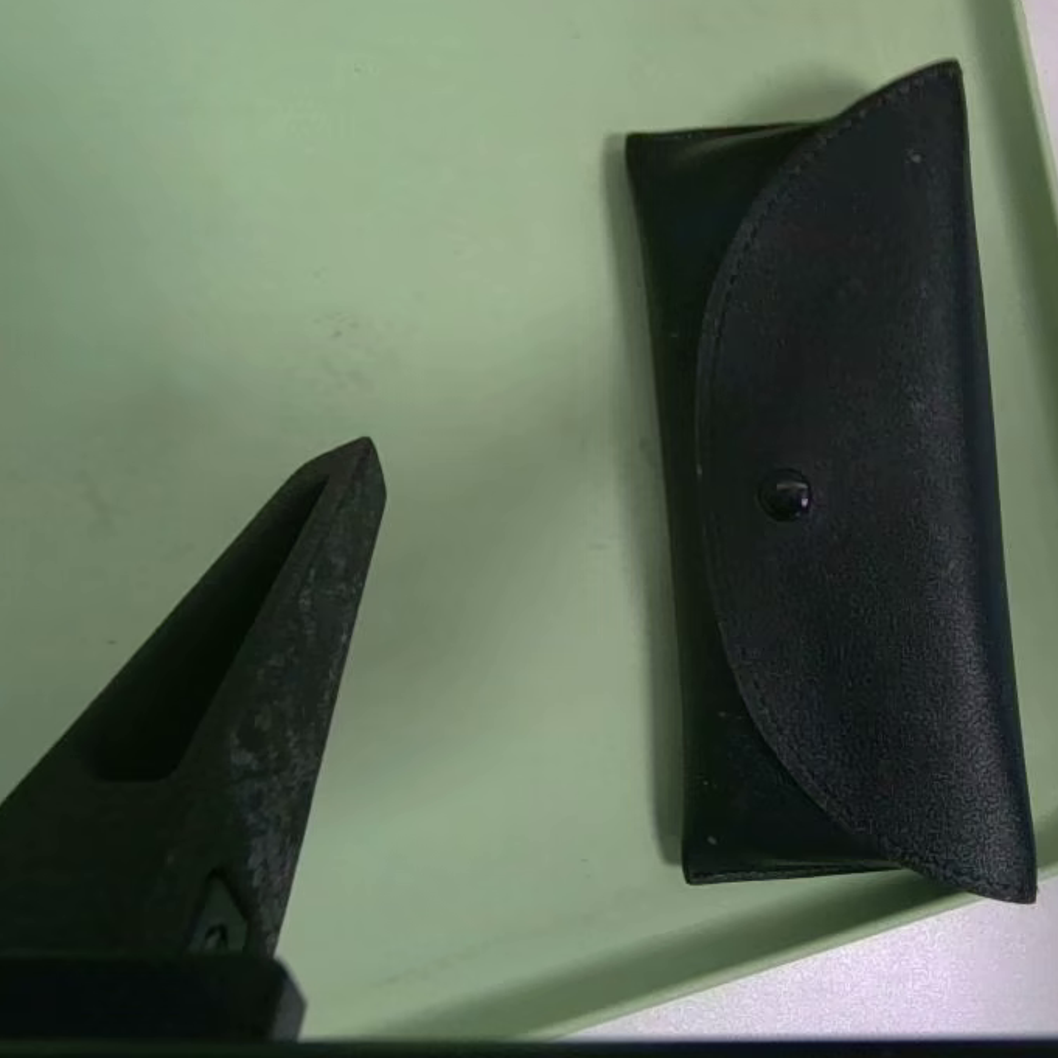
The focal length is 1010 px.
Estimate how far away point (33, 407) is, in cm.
19.8
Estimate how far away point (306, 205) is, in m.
0.212
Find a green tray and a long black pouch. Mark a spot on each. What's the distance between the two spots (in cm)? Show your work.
Green tray: at (72, 250), depth ≈ 20.1 cm
Long black pouch: at (841, 482), depth ≈ 19.9 cm
Gap in the image plane ≈ 16.2 cm
Depth gap = 20.1 - 19.9 = 0.2 cm
Total distance = sqrt(gap in the image plane^2 + depth gap^2) = sqrt(16.2^2 + 0.2^2) = 16.2 cm
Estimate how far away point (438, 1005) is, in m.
0.209
